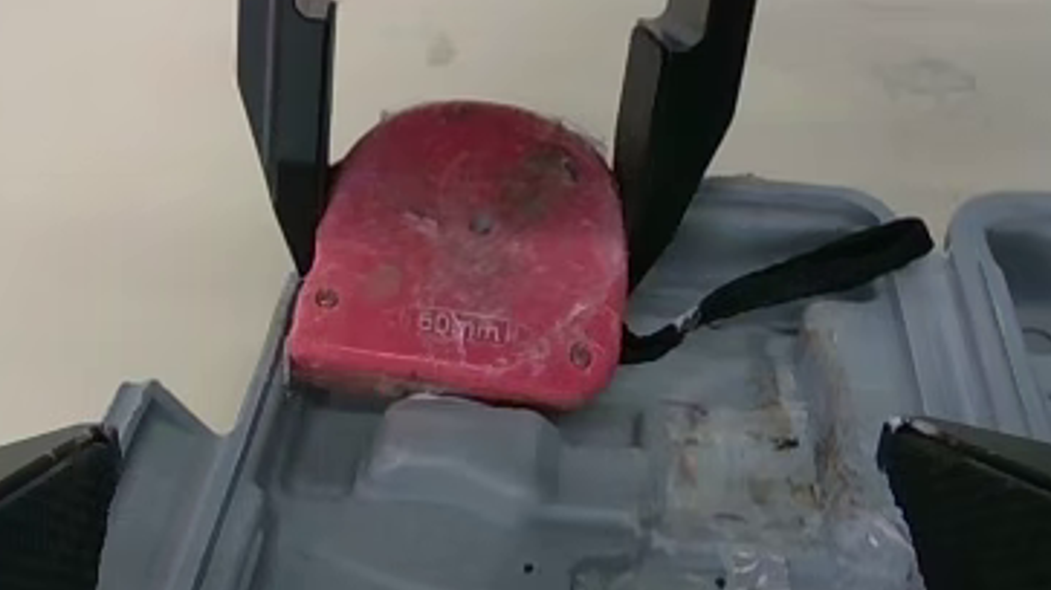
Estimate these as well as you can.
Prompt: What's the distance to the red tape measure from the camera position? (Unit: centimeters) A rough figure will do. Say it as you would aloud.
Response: twenty centimetres

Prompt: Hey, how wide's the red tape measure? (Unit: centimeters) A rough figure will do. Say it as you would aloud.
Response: six centimetres

